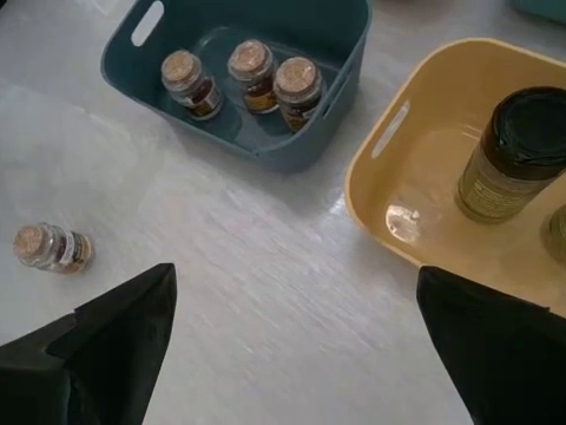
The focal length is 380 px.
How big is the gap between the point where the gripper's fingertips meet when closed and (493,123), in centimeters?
15.1

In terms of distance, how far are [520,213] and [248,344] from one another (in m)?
0.221

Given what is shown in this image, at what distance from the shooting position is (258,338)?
298 mm

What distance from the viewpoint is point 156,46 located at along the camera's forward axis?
1.170 feet

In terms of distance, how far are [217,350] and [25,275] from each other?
0.218m

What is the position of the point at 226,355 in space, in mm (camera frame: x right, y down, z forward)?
(-44, 113, 299)

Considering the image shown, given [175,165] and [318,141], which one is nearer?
[318,141]

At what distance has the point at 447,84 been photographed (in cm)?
27.2

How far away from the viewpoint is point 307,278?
0.304 m

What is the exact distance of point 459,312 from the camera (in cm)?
8.9

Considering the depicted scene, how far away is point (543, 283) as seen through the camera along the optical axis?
263 mm

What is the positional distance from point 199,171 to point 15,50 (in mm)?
345

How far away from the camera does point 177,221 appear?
1.130ft

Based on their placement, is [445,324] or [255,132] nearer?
[445,324]

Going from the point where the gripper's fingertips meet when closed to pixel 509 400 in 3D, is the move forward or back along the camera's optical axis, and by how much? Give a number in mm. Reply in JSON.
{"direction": "back", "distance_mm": 35}

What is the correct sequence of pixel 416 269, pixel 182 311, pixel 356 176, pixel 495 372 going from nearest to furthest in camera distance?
pixel 495 372 → pixel 356 176 → pixel 416 269 → pixel 182 311

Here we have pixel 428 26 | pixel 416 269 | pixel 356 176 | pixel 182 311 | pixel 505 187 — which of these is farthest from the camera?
pixel 428 26

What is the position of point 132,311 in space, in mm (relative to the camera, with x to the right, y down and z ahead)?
(-31, 20, 76)

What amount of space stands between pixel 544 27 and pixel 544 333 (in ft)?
1.156

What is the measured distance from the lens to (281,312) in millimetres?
300

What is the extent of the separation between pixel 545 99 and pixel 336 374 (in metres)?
0.212

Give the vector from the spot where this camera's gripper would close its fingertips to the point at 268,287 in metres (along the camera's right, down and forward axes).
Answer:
(-0.016, 0.041, 0.198)

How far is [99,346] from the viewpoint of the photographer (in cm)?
6.5

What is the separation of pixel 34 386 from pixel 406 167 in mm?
291

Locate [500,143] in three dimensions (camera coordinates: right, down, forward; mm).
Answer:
(107, -34, 195)

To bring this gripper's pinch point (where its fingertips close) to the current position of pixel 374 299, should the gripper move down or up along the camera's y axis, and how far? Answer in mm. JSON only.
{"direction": "down", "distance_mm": 45}

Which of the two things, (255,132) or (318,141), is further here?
(255,132)
